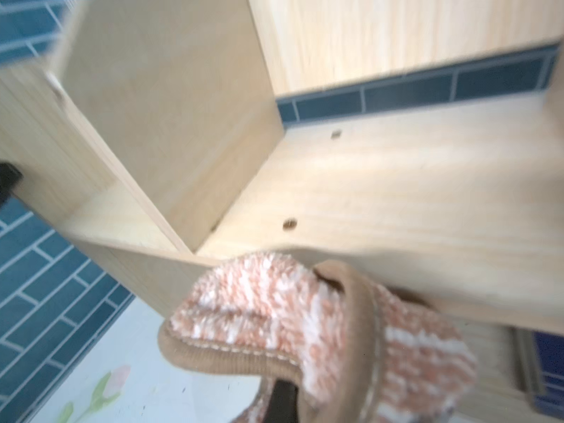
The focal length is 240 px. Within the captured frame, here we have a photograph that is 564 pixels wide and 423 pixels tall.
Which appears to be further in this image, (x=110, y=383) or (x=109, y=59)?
(x=110, y=383)

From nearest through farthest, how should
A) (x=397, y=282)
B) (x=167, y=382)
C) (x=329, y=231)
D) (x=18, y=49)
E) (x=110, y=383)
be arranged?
(x=397, y=282), (x=329, y=231), (x=167, y=382), (x=110, y=383), (x=18, y=49)

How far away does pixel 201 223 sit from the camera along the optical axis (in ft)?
0.48

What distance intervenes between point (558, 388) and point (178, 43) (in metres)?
0.27

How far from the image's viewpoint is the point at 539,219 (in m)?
0.09

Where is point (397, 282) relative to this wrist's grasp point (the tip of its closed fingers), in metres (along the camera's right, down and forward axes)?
(0.039, -0.028, -0.004)

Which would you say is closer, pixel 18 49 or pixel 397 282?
pixel 397 282

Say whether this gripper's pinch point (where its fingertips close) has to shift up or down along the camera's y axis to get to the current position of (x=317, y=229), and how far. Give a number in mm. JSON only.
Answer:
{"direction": "up", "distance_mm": 44}

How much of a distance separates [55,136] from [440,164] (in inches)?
12.67

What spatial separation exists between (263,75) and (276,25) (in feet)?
0.11

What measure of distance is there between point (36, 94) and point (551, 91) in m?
0.39

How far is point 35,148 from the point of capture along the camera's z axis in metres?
0.23

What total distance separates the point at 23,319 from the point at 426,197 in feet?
2.12

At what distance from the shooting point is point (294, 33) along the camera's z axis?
6.85 inches

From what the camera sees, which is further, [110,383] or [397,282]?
[110,383]

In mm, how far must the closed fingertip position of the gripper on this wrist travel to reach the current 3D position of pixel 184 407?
337

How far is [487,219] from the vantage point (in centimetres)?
9.6

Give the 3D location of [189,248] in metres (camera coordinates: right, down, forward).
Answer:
(-0.053, 0.020, 0.140)

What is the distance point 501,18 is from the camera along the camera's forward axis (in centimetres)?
12.5

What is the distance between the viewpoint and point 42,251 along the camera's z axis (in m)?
0.46

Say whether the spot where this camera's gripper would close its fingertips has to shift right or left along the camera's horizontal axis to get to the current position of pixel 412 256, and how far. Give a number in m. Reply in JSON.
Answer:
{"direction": "right", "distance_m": 0.048}

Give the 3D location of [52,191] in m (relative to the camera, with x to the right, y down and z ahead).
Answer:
(-0.216, -0.017, 0.238)

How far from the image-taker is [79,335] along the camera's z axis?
0.51m

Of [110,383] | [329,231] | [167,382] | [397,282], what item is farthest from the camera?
[110,383]

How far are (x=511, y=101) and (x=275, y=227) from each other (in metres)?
0.17

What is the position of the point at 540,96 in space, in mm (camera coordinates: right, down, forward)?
(165, -68, 142)

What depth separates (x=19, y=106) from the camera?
0.22m
